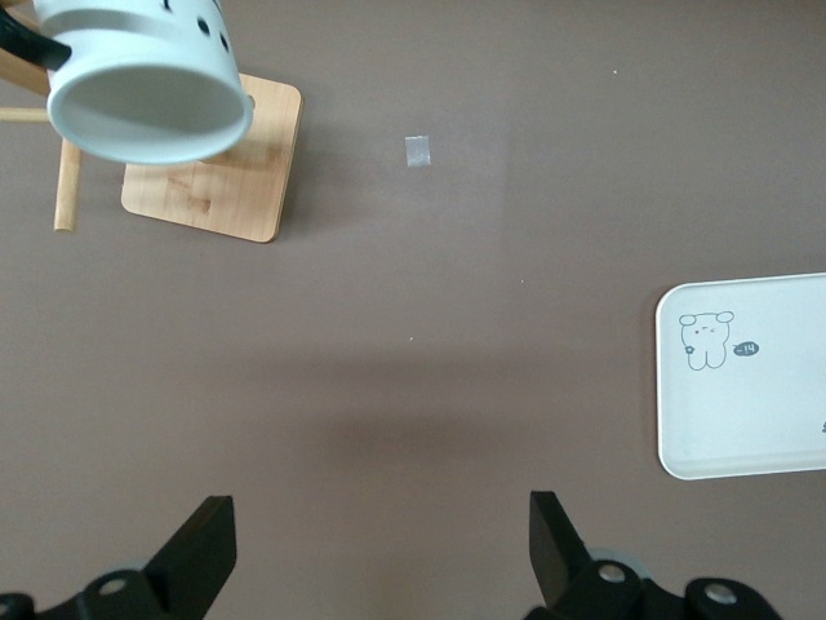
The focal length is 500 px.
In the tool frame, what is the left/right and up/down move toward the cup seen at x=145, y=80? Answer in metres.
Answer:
Left: 0.129 m / up: 0.174 m
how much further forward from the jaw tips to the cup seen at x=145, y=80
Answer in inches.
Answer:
Roughly 4.1 in
